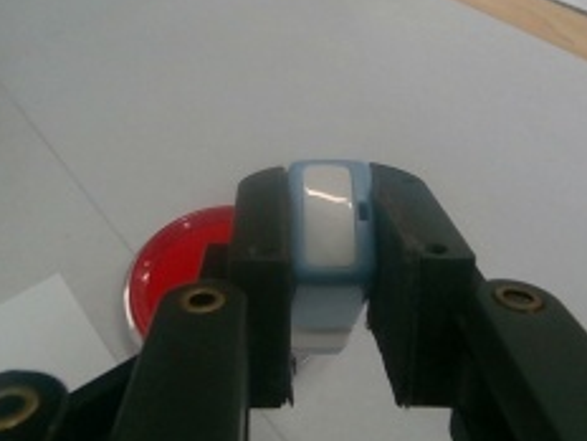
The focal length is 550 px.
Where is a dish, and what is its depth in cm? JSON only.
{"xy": [170, 264], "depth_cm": 21.6}
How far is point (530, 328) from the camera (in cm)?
6.5
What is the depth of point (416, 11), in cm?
39.1
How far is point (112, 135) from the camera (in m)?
0.291
